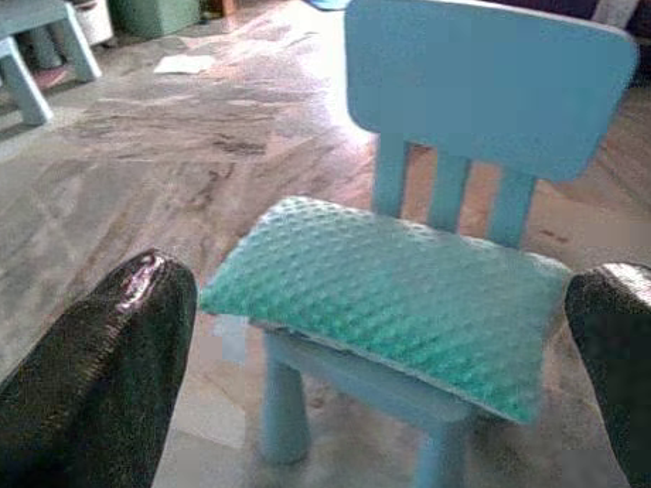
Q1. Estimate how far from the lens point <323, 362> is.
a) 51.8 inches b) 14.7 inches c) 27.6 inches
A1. c)

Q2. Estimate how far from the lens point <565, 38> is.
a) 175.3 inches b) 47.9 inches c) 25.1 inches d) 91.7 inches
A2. c)

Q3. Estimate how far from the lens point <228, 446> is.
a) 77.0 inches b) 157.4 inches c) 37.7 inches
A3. c)

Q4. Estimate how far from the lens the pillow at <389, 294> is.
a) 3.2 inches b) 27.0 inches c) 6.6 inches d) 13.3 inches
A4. b)

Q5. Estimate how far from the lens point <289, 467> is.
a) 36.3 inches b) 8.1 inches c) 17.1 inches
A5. a)

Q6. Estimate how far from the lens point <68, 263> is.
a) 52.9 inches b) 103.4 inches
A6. a)

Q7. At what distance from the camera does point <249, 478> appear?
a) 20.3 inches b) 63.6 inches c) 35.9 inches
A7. c)

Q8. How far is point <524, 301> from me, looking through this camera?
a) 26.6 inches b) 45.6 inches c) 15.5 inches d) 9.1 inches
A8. a)

